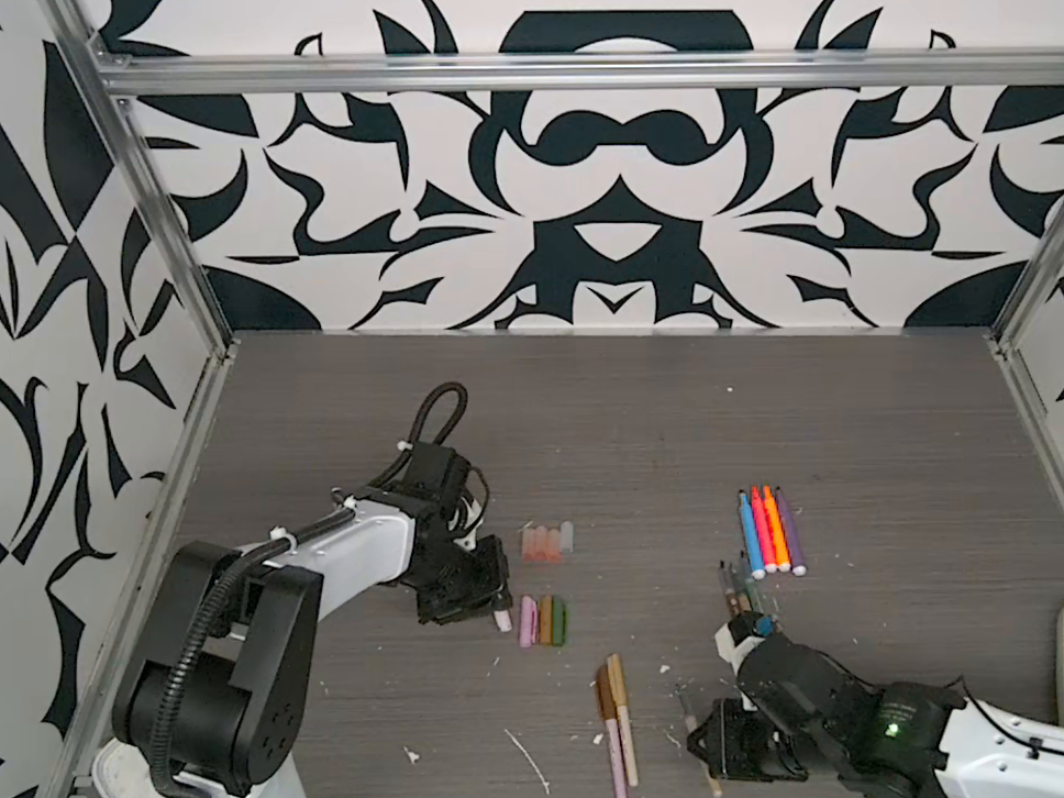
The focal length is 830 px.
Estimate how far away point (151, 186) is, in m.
1.047
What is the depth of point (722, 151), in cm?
105.4
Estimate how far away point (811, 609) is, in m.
0.962
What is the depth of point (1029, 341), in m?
1.245
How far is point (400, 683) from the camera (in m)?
0.902
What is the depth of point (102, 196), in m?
0.991
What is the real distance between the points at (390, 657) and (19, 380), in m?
0.476
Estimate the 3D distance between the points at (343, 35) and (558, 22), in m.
0.242
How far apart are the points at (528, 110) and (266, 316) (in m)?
0.521
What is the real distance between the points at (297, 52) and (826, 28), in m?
0.598
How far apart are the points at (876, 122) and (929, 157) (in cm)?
9.1
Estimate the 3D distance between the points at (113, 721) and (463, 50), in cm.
76.7
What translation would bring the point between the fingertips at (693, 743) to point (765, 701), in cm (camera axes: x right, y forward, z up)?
3.3, -17.2, 9.9
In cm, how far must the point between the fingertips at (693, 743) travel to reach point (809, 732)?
21.3
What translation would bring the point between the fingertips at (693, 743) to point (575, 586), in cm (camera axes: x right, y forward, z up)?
-11.6, 15.9, 12.2
